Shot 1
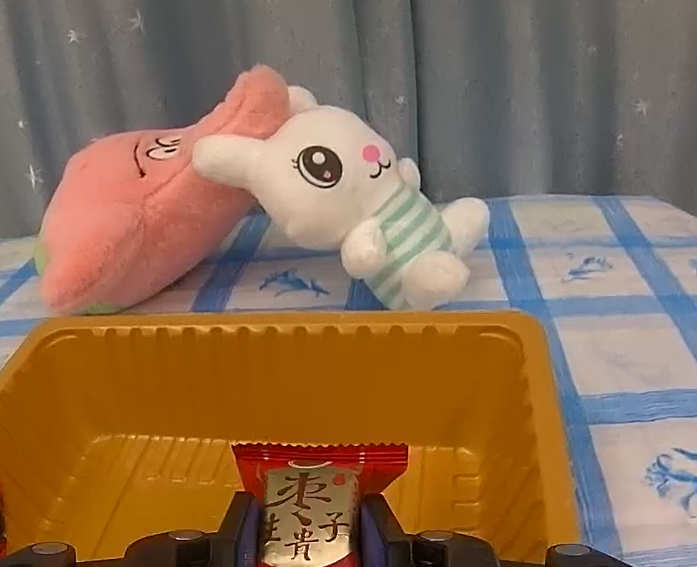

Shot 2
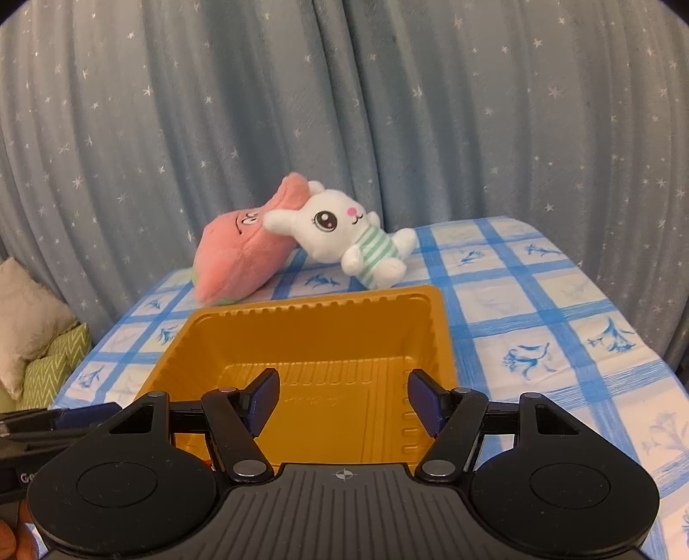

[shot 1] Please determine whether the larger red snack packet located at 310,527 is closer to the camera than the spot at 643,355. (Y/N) Y
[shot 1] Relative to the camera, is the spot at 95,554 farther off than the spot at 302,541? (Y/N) Y
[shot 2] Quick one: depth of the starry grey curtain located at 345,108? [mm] 520
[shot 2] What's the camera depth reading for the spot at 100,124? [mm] 541
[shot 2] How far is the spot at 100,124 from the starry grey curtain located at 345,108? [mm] 614
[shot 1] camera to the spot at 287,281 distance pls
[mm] 490
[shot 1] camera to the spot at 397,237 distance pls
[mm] 390
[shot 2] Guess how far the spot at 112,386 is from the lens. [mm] 360
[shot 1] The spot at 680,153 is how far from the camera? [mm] 625
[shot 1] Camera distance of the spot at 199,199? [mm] 425
